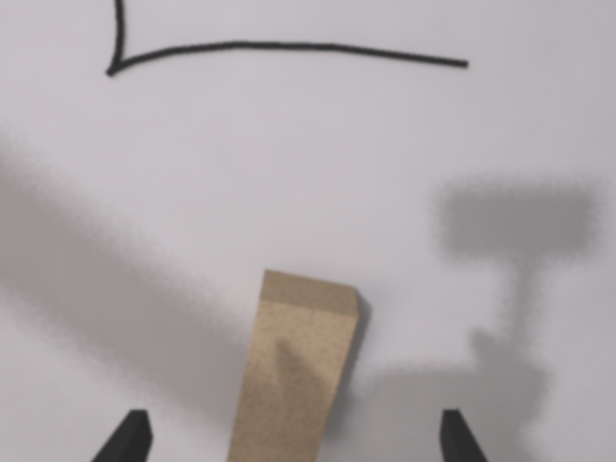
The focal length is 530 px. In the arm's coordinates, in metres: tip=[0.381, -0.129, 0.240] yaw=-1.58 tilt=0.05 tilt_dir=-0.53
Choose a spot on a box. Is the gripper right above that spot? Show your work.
Box: at (292, 374)
Where the gripper would land: (305, 235)
Offset right in the picture ~ -0.007 m
Offset up in the picture ~ -0.066 m
Picture right, in the arm's axes = (cos(yaw), sin(yaw)) = (cos(-1.58), sin(-1.58)) = (-0.009, -1.000)
Picture up, in the arm's axes = (-sin(yaw), cos(yaw)) = (1.000, -0.009)
Move = offset right * picture right + offset up * picture up = -0.007 * (-0.009, -1.000) + (-0.066) * (1.000, -0.009) = (-0.066, 0.008) m
New position = tip + move = (0.381, -0.129) + (-0.066, 0.008) = (0.315, -0.121) m
Distance to move = sqrt((-0.066)**2 + 0.008**2) = 0.066 m
Lined up (within 0.02 m)? 0.066 >= 0.02, so no
